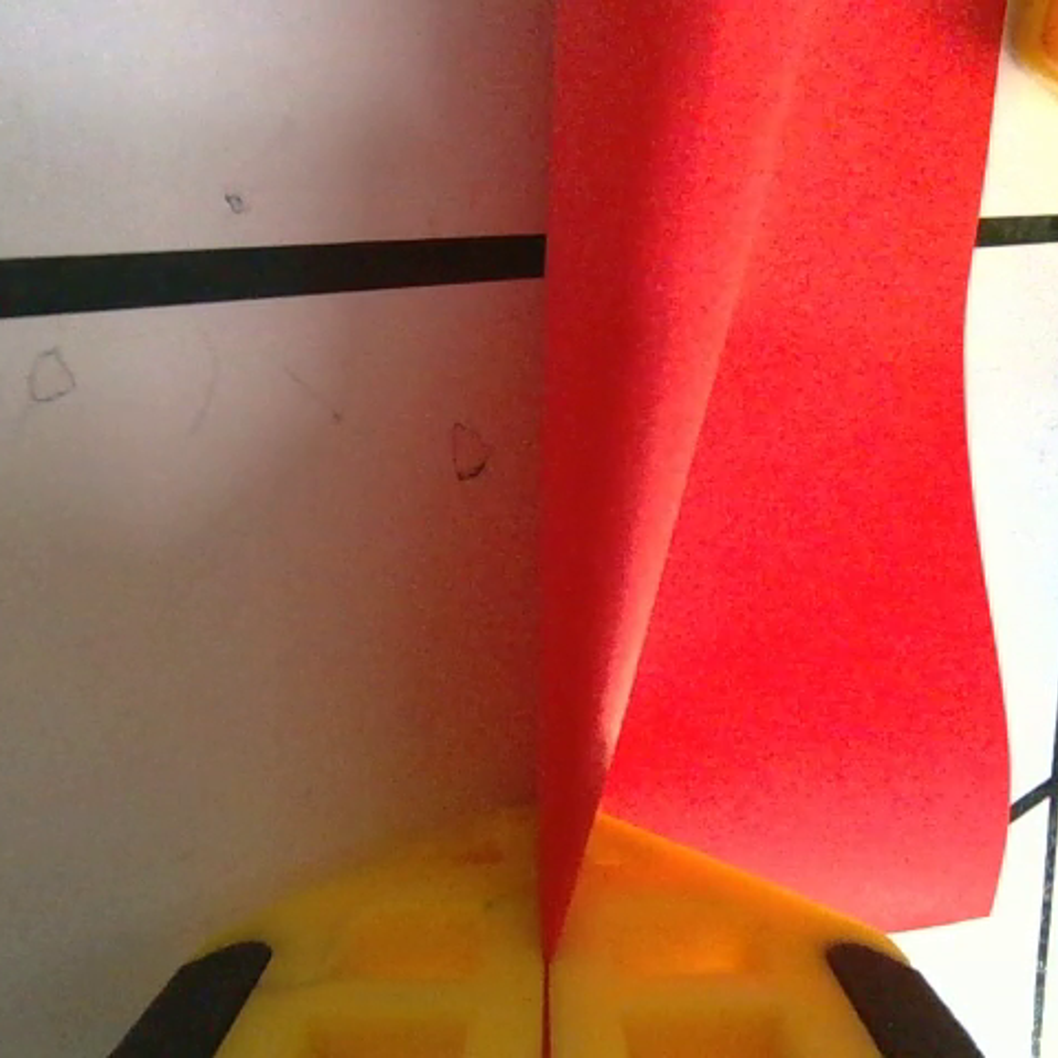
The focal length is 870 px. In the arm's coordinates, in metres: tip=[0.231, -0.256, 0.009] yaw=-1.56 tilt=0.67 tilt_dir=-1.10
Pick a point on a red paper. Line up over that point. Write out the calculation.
Red paper: pixel (768, 159)
Spot straight below the gripper: (535, 847)
Gap right in the image ≈ 0.024 m
Gap up in the image ≈ 0.072 m
Image right, in the arm's axes = (cos(yaw), sin(yaw)) = (cos(-1.56), sin(-1.56)) = (0.011, -1.000)
Image up, in the arm's axes = (-sin(yaw), cos(yaw)) = (1.000, 0.011)
Move = gap right × image right + gap up × image up = 0.024 × (0.011, -1.000) + 0.072 × (1.000, 0.011) = (0.072, -0.023) m
Target = tip + move = (0.231, -0.256) + (0.072, -0.023) = (0.303, -0.279) m
Distance to move = √(0.072² + (-0.023)²) = 0.076 m
Lined up before the move (within 0.02 m)? 0.076 ≥ 0.02, so no
